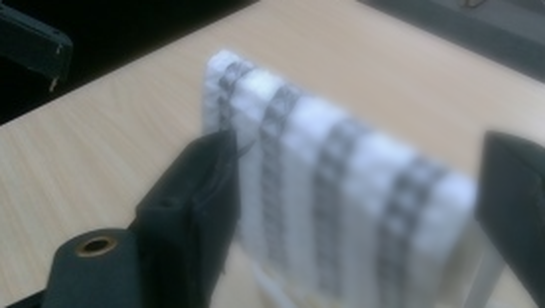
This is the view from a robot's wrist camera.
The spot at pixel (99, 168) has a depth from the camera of 453mm.
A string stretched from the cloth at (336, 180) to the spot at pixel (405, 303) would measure 66mm.
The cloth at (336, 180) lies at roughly 166mm from the camera.
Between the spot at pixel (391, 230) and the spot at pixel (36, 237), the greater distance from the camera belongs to the spot at pixel (36, 237).
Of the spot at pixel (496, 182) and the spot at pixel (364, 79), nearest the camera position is the spot at pixel (496, 182).
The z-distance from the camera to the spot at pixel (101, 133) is 488mm.
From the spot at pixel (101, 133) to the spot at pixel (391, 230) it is 409mm.
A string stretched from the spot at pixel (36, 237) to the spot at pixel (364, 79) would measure 360mm.
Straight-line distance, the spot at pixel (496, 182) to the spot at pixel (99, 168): 426mm.
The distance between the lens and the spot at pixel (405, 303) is 184mm.
